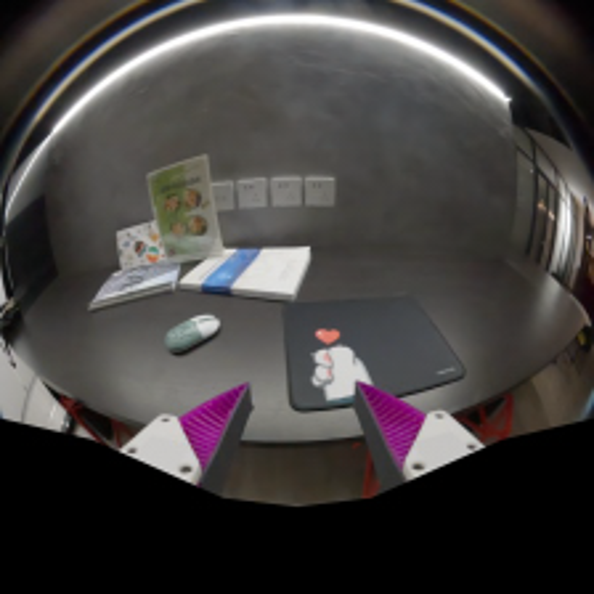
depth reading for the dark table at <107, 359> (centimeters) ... 32.0
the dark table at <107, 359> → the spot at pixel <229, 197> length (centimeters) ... 55.9
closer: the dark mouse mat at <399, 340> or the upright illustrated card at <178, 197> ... dark mouse mat
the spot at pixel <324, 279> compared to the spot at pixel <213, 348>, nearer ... spot at pixel <213, 348>
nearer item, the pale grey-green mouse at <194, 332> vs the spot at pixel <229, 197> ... pale grey-green mouse at <194, 332>
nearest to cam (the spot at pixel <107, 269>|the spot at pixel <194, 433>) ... spot at pixel <194, 433>
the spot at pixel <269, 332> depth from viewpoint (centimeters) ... 40.9
